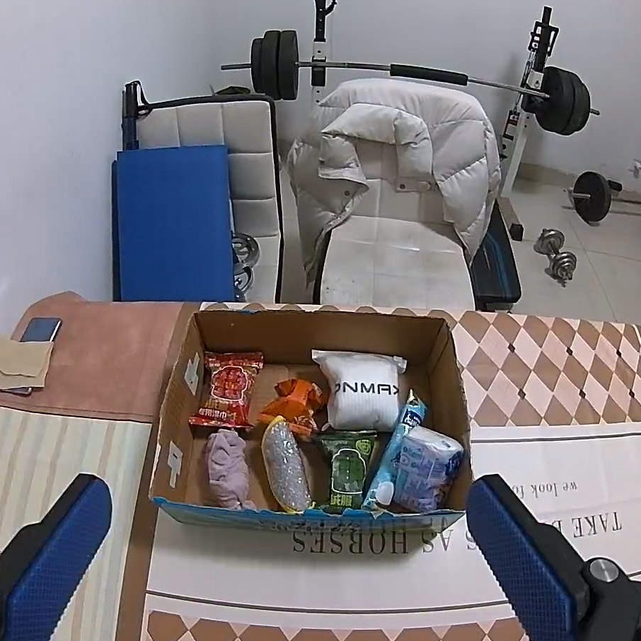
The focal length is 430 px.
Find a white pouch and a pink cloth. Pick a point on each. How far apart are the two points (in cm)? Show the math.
White pouch: pixel (364, 393), depth ≈ 51.9 cm
Pink cloth: pixel (228, 468), depth ≈ 48.4 cm
Gap in the image plane ≈ 18.2 cm
Depth gap = 51.9 − 48.4 = 3.5 cm
Total distance = √(gap in the image plane² + depth gap²) = √(18.2² + 3.5²) = 18.5 cm
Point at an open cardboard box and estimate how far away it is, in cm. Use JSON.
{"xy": [455, 387], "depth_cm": 47.8}
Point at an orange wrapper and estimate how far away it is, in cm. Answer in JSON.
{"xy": [295, 401], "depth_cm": 52.2}
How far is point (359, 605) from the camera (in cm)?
43.4
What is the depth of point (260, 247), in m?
1.198
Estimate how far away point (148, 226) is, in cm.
100.8
